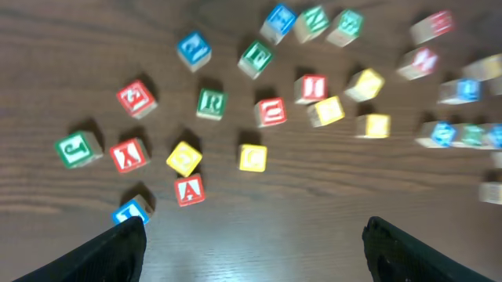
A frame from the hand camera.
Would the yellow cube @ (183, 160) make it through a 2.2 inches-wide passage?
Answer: yes
